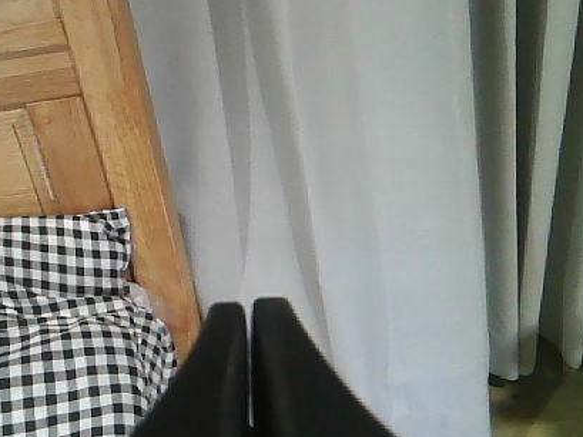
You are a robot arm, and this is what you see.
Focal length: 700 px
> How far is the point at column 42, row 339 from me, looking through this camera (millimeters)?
721
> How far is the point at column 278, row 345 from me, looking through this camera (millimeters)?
101
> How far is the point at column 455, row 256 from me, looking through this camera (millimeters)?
1008
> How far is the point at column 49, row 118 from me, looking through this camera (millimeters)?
780
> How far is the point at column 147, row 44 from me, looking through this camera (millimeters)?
868
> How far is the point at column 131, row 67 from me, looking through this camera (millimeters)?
752
